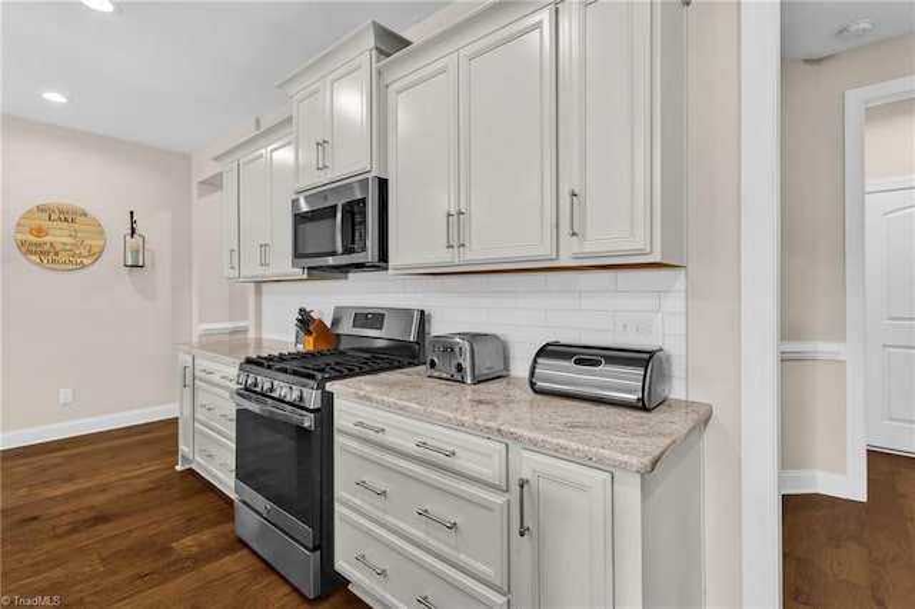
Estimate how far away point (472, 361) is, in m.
1.899
